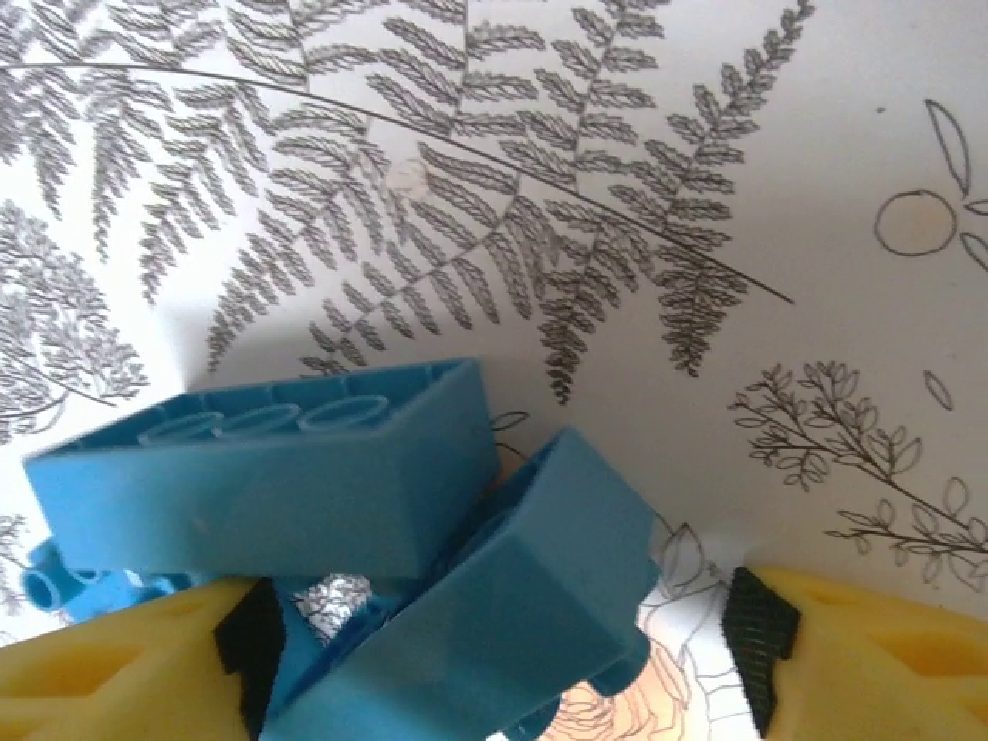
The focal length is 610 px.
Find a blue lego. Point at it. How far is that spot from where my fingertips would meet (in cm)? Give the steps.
Where the fingertips would meet: pixel (506, 599), depth ≈ 9.3 cm
Blue lego: pixel (314, 477), depth ≈ 7.5 cm
Ahead = object depth - fingertip depth = 7.5 - 9.3 = -1.8 cm
Right of the fingertips ≈ -2.4 cm
Down from the fingertips ≈ -2.2 cm
Straight-line distance = √(ahead² + right² + down²) = √((-1.8)² + (-2.4)² + (-2.2)²) = 3.7 cm
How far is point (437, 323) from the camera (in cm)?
9.6
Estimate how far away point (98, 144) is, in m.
0.109
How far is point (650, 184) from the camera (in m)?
0.081
